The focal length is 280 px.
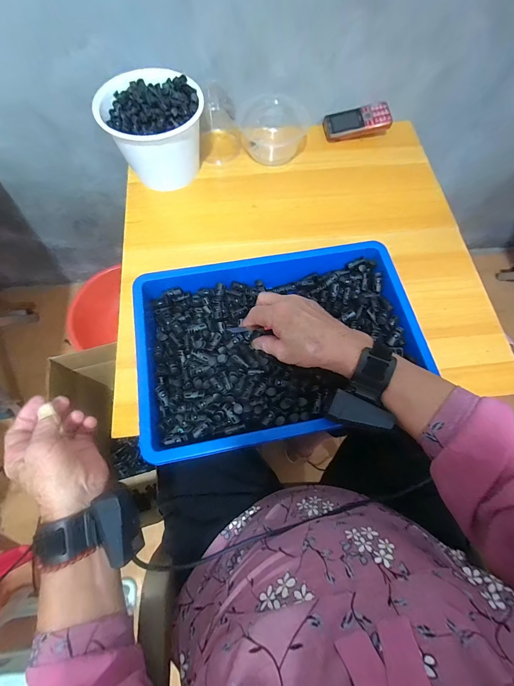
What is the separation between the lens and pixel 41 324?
98.0 cm

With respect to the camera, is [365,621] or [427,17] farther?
[427,17]

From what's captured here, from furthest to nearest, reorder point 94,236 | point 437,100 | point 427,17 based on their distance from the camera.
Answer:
1. point 94,236
2. point 437,100
3. point 427,17

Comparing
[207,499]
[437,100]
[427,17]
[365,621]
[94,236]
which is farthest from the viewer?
[94,236]

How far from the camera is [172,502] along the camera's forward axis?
0.42 m

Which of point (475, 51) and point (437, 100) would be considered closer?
point (475, 51)

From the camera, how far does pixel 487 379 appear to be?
0.42 metres

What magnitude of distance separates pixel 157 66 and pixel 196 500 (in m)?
0.70

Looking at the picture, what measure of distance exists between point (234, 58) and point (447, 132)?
513mm

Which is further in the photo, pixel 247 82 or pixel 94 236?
pixel 94 236

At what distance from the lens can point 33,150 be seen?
0.58m

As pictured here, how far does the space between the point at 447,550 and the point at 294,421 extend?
0.28m

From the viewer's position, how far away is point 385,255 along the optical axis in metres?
0.42

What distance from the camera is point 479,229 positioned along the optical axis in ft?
3.56

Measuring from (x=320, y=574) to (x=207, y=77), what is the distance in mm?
735

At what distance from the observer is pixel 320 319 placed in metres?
0.32

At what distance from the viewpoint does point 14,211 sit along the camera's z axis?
2.428ft

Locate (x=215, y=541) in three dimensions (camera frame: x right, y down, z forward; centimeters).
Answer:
(-5.6, 26.9, 38.7)

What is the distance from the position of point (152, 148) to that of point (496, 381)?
643 millimetres

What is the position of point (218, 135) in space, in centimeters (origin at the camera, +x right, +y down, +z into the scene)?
(-7.9, -42.8, 58.9)

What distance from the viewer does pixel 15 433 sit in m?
0.33

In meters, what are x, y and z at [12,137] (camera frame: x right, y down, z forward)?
(-0.474, -0.400, 0.553)

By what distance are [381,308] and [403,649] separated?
343 millimetres
